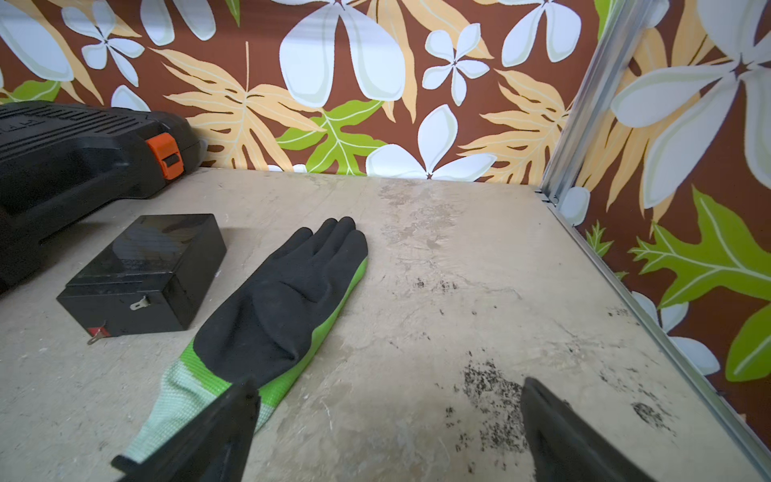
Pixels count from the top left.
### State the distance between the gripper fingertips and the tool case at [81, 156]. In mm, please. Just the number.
437

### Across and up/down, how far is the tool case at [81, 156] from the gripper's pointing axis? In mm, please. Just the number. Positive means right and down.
[-353, -29]

